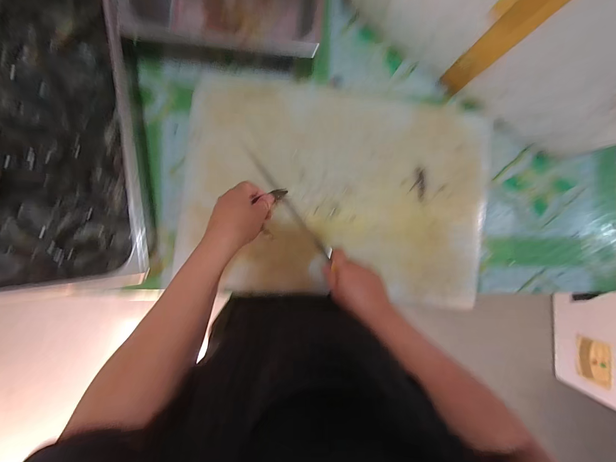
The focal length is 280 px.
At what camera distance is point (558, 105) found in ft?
1.585

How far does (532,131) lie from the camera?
0.566 meters

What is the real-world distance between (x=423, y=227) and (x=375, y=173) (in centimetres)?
14.6

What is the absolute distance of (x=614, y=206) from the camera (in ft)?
2.009

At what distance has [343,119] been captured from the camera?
53.8 centimetres

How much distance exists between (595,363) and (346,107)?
5.508ft

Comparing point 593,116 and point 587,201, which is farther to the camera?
point 587,201

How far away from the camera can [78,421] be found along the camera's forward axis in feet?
0.864

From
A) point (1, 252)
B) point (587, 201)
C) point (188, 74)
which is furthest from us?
point (587, 201)

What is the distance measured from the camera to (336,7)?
0.558 metres

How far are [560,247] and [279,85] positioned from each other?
0.702 metres

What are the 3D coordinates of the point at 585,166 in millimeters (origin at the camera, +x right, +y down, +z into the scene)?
(597, -139, 591)

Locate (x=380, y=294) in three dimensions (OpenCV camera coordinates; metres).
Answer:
(0.115, 0.102, 0.438)

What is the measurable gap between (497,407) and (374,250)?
288 millimetres

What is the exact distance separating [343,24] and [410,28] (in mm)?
133

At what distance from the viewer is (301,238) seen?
537mm

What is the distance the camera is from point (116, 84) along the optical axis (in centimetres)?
42.9

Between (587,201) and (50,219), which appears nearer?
(50,219)

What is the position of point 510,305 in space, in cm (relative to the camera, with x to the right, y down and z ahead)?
(133.5, 49.0, 181.7)

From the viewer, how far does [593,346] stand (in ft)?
4.191

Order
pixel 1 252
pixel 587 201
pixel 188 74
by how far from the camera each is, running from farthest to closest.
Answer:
1. pixel 587 201
2. pixel 188 74
3. pixel 1 252

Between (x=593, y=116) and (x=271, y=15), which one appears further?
(x=271, y=15)

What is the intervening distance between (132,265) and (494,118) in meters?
0.733
